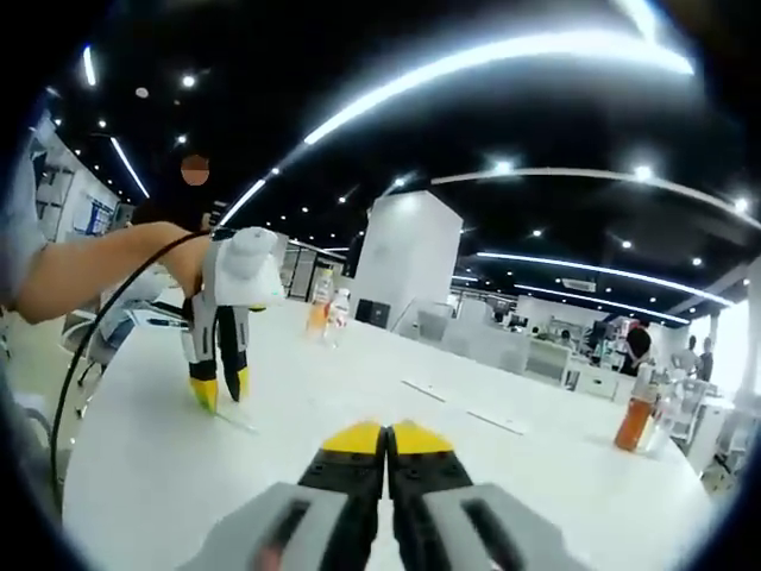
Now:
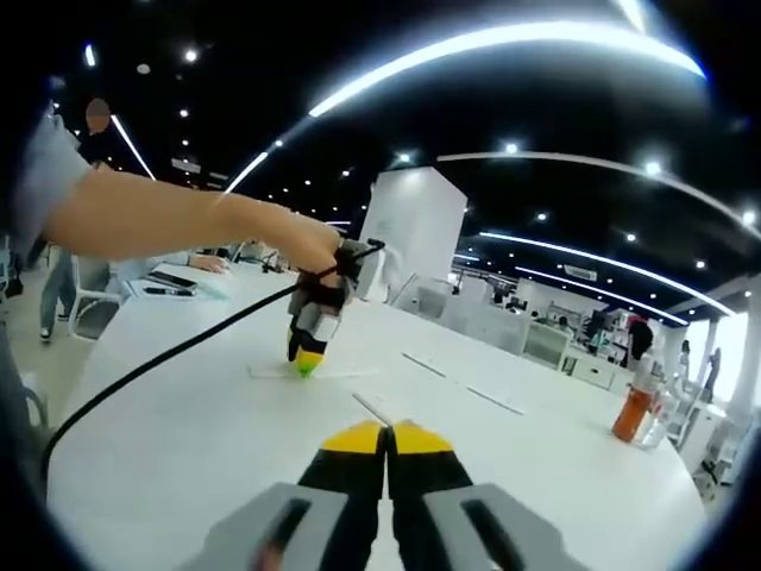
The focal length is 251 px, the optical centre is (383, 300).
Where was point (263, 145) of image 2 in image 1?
[260, 172]
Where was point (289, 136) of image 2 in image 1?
[286, 163]
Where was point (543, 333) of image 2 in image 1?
[545, 349]
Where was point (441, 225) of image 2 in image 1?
[439, 248]
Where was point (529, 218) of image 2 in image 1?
[525, 235]
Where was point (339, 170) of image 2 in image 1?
[335, 197]
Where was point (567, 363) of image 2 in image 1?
[570, 377]
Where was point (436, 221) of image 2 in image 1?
[434, 244]
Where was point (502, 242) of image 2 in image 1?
[500, 260]
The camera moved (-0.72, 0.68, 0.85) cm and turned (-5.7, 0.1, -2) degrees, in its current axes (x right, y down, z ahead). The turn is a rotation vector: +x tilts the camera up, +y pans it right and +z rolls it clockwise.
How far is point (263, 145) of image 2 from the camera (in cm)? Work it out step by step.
Match in image 1: (260, 172)
Lens distortion: too large to triangulate
Depth ≈ 341.5 cm
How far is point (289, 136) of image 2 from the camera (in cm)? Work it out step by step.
Match in image 1: (286, 163)
Lens distortion: too large to triangulate
Depth ≈ 303.5 cm
